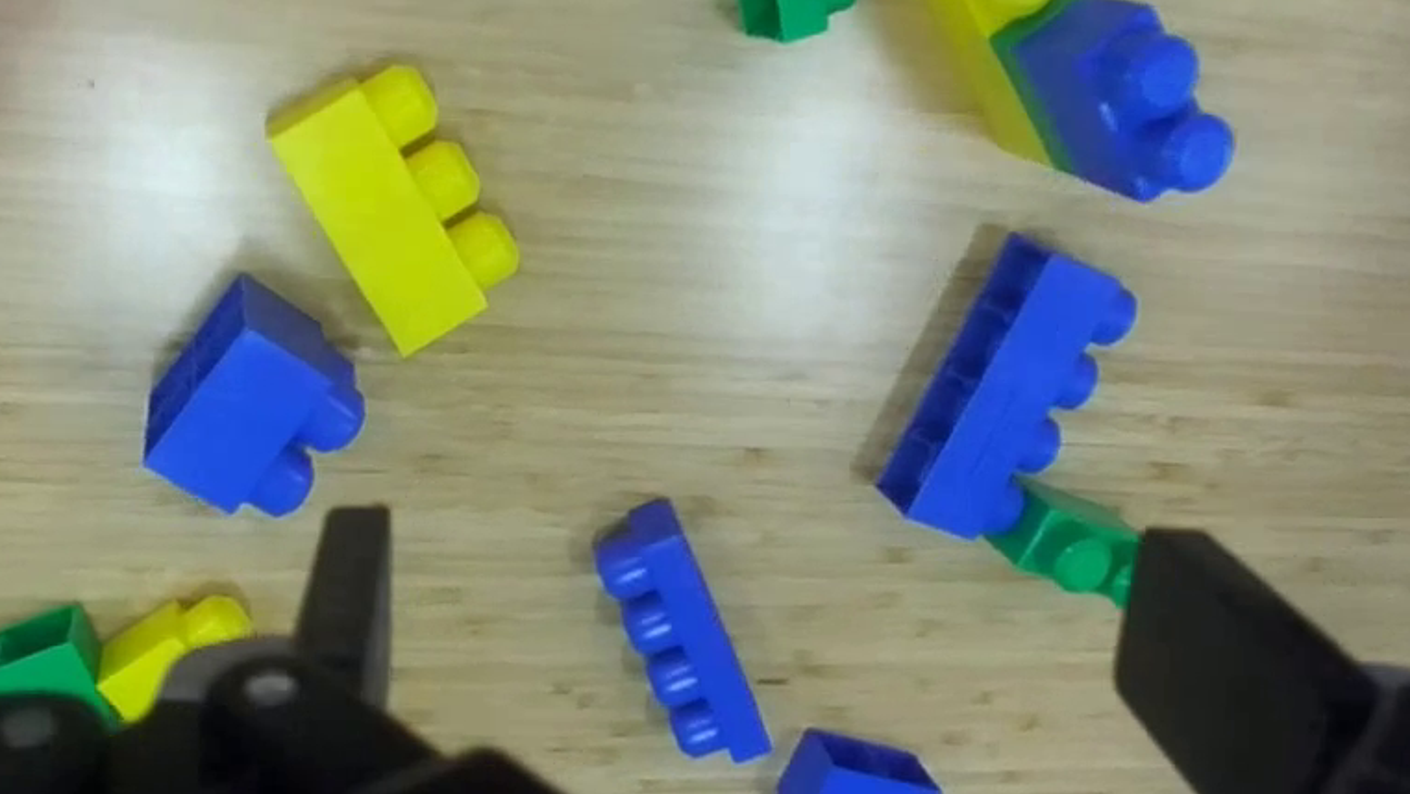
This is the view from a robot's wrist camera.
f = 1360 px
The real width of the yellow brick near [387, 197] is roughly 5.7 cm.
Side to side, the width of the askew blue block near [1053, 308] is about 5.2 cm.
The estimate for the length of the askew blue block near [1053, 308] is 12.5 cm.
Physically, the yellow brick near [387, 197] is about 9.7 cm in length.
